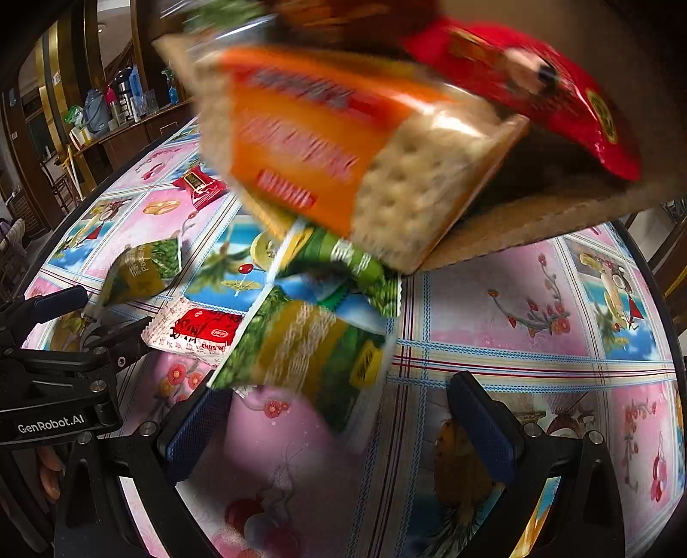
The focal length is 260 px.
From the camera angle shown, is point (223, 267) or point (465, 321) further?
point (223, 267)

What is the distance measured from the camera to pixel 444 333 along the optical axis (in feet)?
0.425

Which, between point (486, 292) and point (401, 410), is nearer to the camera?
point (401, 410)

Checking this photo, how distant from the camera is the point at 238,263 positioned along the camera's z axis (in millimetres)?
159

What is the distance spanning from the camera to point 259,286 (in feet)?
0.487

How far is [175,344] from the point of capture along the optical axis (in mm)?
109

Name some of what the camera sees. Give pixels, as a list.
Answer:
- orange cracker pack (326,145)
- tipped cardboard box (536,223)
- red pack (536,89)

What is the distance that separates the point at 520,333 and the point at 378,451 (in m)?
0.105

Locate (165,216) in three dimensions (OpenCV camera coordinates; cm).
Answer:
(-16.1, -7.4, 19.9)

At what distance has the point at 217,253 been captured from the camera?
6.53 inches

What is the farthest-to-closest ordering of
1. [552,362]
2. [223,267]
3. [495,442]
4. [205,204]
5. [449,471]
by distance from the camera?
1. [205,204]
2. [223,267]
3. [552,362]
4. [449,471]
5. [495,442]

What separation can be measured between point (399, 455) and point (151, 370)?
13.3cm

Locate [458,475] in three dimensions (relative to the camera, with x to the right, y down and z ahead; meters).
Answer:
(0.052, 0.078, 0.086)

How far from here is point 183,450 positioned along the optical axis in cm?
6.2

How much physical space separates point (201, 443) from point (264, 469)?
31 mm

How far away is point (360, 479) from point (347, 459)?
0.011 metres

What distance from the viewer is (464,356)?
0.397 feet

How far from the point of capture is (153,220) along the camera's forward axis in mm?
198
